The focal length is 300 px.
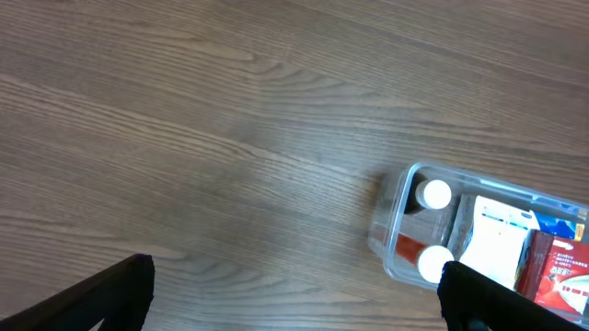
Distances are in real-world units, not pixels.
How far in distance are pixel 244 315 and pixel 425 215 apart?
0.284 metres

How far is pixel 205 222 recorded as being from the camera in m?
0.395

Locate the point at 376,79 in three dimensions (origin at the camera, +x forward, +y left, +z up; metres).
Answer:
(0.426, -0.115, 0.124)

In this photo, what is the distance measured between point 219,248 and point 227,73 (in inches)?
9.32

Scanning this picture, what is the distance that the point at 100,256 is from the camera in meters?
0.381

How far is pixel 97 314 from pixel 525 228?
1.481ft

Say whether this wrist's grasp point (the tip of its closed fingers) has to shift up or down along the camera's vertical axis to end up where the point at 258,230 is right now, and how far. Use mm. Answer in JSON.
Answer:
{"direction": "down", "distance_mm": 52}

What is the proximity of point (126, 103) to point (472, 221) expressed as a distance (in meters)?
0.474

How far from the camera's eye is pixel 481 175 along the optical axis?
0.431 m

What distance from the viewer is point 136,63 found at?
0.398m

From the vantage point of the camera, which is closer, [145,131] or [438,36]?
[145,131]

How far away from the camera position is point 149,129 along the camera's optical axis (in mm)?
394

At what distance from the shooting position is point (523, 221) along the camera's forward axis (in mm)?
372

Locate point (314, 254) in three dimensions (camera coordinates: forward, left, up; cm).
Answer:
(40.5, -2.5, -11.9)

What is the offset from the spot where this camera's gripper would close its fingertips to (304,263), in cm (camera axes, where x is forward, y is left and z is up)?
(30.8, -1.2, -9.7)

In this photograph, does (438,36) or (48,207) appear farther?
(438,36)

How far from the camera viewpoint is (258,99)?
0.409 m

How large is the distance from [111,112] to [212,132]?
0.437 ft

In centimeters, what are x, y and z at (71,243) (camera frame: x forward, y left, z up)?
(37.9, 28.8, -9.8)

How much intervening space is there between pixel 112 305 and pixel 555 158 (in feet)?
1.882

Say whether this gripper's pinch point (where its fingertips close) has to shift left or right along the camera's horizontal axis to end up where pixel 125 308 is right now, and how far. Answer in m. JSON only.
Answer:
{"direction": "left", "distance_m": 0.046}

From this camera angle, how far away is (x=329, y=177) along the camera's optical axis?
0.412 metres

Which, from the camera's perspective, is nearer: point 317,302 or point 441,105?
point 317,302

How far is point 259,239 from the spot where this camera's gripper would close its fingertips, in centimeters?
31.5

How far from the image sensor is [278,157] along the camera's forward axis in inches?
16.04
